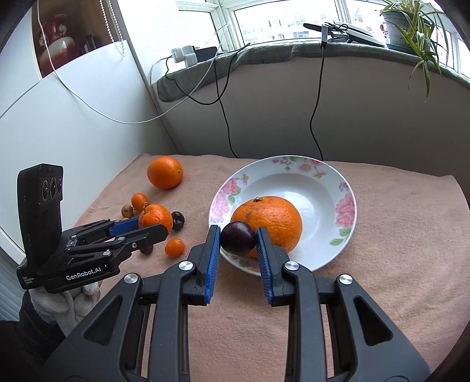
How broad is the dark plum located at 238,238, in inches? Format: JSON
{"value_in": 0.9}
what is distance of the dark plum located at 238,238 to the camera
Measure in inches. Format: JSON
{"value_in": 4.5}
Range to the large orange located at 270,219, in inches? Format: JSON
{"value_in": 6.0}
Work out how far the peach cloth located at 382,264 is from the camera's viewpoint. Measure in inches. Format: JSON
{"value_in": 5.3}
